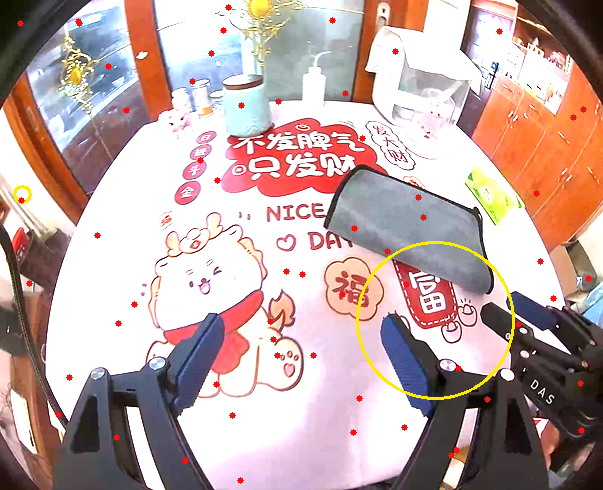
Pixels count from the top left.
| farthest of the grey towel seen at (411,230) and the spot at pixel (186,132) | the spot at pixel (186,132) |
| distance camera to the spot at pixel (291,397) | 9 inches |
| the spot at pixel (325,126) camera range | 20 inches |
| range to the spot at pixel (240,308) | 11 inches |
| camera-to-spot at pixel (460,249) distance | 13 inches |
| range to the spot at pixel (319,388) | 9 inches |
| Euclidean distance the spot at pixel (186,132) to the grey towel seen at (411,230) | 23 inches |
